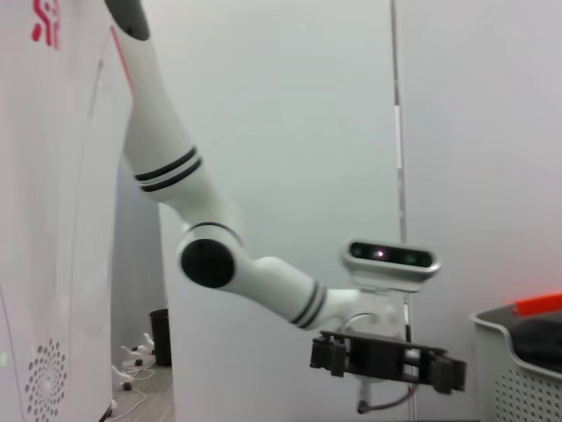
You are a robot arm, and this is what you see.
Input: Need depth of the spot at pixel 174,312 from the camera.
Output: 0.856 metres, roughly.
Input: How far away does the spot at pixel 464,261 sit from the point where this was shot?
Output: Around 0.802 metres.
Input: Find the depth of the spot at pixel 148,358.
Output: Maybe 2.798 metres.
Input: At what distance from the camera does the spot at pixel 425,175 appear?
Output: 0.799 metres, roughly.
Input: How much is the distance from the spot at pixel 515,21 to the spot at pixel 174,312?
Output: approx 0.674 metres
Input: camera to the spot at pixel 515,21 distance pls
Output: Around 0.770 metres.
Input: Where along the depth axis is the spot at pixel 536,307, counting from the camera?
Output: The spot at pixel 536,307 sits about 0.767 metres away.
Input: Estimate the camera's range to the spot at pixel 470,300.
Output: 0.806 metres.
